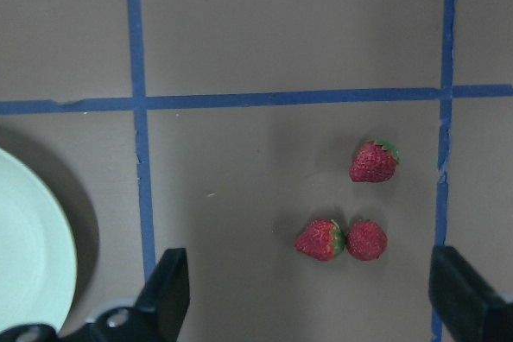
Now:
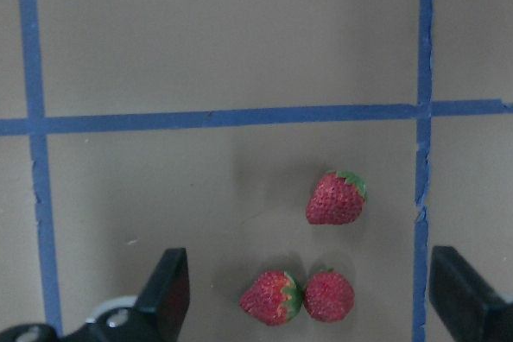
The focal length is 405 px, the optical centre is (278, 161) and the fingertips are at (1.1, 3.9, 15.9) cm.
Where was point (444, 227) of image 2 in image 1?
[461, 188]
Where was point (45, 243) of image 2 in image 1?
[144, 194]
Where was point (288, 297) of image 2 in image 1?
[335, 237]
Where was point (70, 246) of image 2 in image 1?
[163, 197]
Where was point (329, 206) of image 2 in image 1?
[369, 167]
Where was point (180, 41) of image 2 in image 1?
[250, 37]
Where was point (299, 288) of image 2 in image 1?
[342, 233]
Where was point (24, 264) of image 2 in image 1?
[128, 210]
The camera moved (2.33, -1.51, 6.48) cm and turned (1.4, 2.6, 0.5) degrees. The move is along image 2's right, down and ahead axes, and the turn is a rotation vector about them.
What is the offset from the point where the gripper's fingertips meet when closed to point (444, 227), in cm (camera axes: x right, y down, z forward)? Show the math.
Match in image 1: (461, 188)
Lens distortion: small
With the camera's turn undone = (461, 188) rotated by (-1.4, -2.6, -0.5) degrees = (440, 196)
Shift in y = 196 − 227 = -31 px
Pixels from centre = 196 − 161 = 35 px
Depth = (focal length × move down − pixels from centre × move ahead) / shift = (405 × (-1.51) − 35 × 6.48) / (-31) = (-611.55 − 226.8) / (-31) = -838.35 / (-31) = 27.0 cm
Right of the camera = (x − centre x) × depth / focal length = (444 − 278) × 27.0 / 405 = 11.1 cm
Down from the camera = (y − centre y) × depth / focal length = (227 − 161) × 27.0 / 405 = 4.4 cm
From the fingertips = (right, down, depth) − fingertips = (11.1, 4.4, 27.0) − (1.1, 3.9, 15.9) = (10.0, 0.5, 11.1) cm
Between the fingers? no
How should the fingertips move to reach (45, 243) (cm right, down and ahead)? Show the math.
Match in image 1: (144, 194)
Lens distortion: small
With the camera's turn undone = (144, 194) rotated by (-1.4, -2.6, -0.5) degrees = (123, 206)
Shift in x = 123 − 45 = 78 px
Pixels from centre = 123 − 278 = -155 px
Depth = (focal length × move right − pixels from centre × move ahead) / shift = (405 × 2.33 − (-155) × 6.48) / 78 = (943.65 − (-1004.4)) / 78 = 1948.05 / 78 = 25.0 cm
Right of the camera = (x − centre x) × depth / focal length = (45 − 278) × 25.0 / 405 = -14.4 cm
Down from the camera = (y − centre y) × depth / focal length = (243 − 161) × 25.0 / 405 = 5.1 cm
From the fingertips = (right, down, depth) − fingertips = (-14.4, 5.1, 25.0) − (1.1, 3.9, 15.9) = (-15.5, 1.2, 9.1) cm
Between the fingers? no
